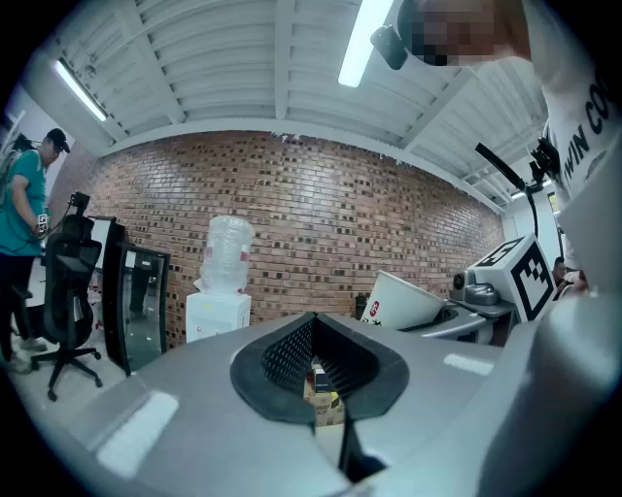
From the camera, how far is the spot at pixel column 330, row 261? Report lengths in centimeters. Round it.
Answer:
115 cm
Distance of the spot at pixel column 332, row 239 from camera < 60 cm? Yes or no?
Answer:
No
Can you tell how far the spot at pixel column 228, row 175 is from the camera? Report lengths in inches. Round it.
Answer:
45 in
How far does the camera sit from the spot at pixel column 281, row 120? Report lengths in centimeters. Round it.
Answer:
133 cm
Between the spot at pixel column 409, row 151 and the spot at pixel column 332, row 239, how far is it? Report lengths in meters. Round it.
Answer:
1.74 m
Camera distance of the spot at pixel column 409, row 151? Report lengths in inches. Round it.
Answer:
62 in
